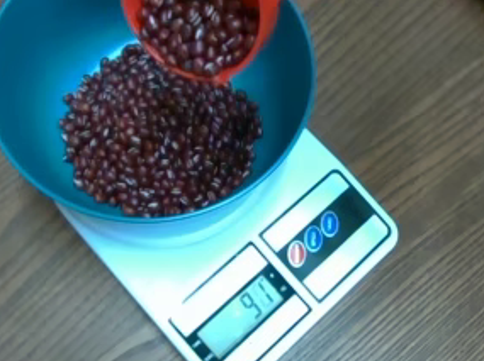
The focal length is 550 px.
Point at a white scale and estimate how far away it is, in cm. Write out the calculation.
Position in the image: (235, 273)
Edge pixels: (142, 308), (325, 148)
Size in the image = sqrt((325 - 142)**2 + (308 - 148)**2) = 243 px
Actual size ~ 15.1 cm
Depth = focal length * actual size / size in the image = 550 * 15.1 / 243 = 34.2 cm
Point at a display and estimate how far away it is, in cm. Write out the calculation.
Position in the image: (242, 314)
Edge pixels: (208, 346), (273, 286)
Size in the image = sqrt((273 - 208)**2 + (346 - 286)**2) = 88 px
Actual size ~ 5.1 cm
Depth = focal length * actual size / size in the image = 550 * 5.1 / 88 = 31.9 cm
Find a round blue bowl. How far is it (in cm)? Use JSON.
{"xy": [61, 27], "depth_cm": 31.7}
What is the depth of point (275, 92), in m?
0.332
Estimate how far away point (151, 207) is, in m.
0.308
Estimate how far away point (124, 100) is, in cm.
32.9
